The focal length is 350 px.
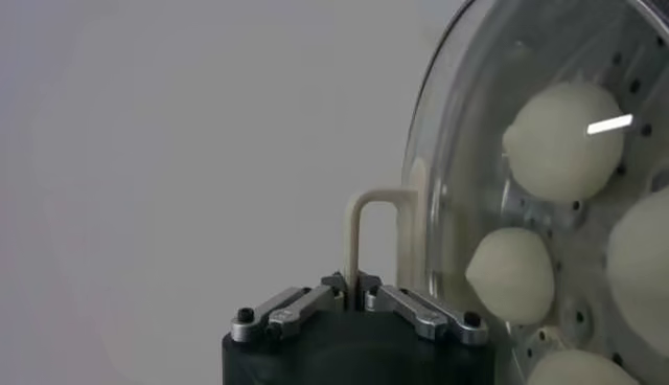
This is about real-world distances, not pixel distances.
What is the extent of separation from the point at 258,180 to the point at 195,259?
0.158 m

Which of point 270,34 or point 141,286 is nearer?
point 141,286

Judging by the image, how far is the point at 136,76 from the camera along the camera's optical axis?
1.885ft

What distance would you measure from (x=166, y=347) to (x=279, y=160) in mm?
337

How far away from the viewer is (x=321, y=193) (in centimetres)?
54.9

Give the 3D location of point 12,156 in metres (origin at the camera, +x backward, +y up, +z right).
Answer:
(-0.562, 0.069, -0.531)

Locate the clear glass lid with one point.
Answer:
(450, 157)

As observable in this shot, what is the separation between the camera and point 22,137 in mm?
563

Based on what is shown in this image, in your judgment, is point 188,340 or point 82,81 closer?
point 188,340

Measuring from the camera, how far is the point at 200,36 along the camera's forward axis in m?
0.582

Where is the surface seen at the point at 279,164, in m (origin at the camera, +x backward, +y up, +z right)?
(-0.556, 0.054, -0.089)

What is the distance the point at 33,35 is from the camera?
22.94 inches

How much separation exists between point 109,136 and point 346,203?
0.407 m

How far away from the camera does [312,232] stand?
21.33 inches

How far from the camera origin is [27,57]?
1.898ft

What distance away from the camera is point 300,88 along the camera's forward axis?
0.569 metres

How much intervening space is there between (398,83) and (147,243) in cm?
48.0
